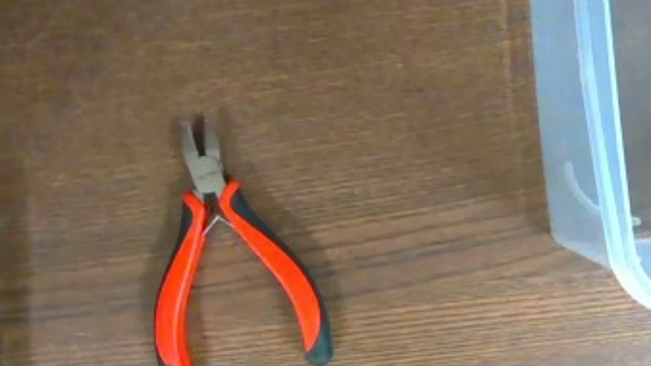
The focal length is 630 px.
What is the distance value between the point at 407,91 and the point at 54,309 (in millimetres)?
176

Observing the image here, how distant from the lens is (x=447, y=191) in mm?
259

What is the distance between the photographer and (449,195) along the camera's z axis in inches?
10.21

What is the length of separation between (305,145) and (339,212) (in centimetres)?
3.2

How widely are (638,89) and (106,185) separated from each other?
8.96 inches

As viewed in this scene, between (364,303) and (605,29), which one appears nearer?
(605,29)

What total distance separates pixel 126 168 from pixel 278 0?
0.315ft

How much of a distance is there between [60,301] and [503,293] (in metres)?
0.19

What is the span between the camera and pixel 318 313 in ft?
0.83

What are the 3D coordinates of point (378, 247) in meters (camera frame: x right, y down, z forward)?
(0.022, 0.027, 0.261)

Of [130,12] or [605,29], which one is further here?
[130,12]

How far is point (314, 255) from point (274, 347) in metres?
0.04

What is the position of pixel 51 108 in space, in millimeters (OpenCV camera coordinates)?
(-117, -32, 274)

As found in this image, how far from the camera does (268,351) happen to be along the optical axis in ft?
0.86

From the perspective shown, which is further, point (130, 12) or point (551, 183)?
point (130, 12)

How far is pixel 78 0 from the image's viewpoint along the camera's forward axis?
0.901 ft

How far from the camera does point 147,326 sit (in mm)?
267

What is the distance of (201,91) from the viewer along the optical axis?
26.9 cm

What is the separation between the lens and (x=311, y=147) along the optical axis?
0.27 meters

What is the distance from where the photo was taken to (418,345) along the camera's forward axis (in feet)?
0.85

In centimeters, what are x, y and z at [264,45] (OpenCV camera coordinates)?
(-2.5, -5.8, 26.8)

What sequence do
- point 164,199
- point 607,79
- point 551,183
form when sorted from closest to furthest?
1. point 607,79
2. point 551,183
3. point 164,199

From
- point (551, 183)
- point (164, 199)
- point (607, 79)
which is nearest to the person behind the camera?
point (607, 79)
